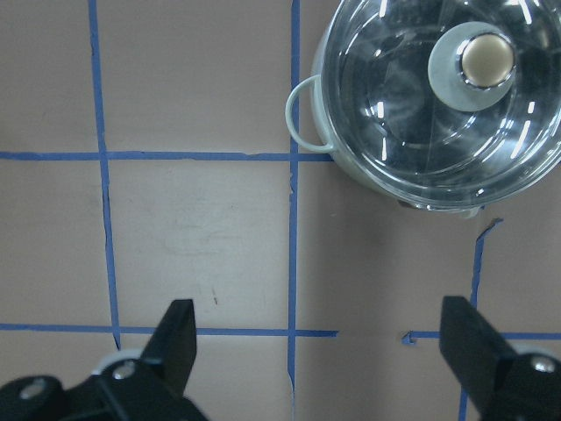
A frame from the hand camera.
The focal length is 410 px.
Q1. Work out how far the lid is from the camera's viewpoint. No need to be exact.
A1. about 33 cm

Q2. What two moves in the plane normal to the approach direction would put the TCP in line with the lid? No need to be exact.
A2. right: 11 cm, up: 10 cm

